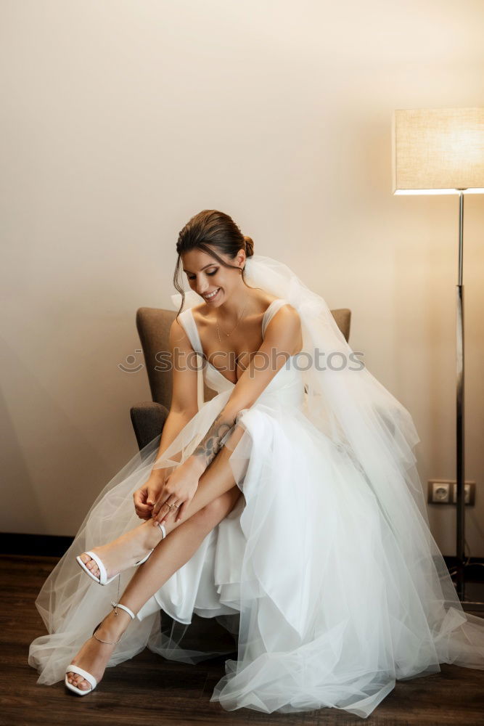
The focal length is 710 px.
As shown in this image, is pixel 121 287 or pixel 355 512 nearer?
pixel 355 512

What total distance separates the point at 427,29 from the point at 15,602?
2566 mm

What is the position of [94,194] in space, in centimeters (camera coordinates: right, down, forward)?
(-60, -69, 291)

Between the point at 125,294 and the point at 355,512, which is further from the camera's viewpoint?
the point at 125,294

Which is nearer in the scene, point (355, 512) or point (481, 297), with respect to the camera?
point (355, 512)

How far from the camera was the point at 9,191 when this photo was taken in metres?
2.96

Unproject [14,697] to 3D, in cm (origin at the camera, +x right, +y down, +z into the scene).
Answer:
(-59, 87, 184)

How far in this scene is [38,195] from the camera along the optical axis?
2949 millimetres

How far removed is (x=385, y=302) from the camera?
280 cm

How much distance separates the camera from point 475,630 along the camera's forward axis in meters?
2.13

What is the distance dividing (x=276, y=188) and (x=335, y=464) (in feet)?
4.02

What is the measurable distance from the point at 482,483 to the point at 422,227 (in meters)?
1.03

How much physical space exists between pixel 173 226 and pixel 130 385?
2.27ft

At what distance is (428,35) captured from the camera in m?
2.65

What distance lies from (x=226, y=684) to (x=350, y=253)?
164cm

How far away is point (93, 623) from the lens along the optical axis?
2004mm

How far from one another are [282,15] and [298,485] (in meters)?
1.85

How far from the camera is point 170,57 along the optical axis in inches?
110

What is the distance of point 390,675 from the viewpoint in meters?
1.93

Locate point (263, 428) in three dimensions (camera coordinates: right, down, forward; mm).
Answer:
(60, 180, 1954)

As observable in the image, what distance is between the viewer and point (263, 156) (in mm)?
2793
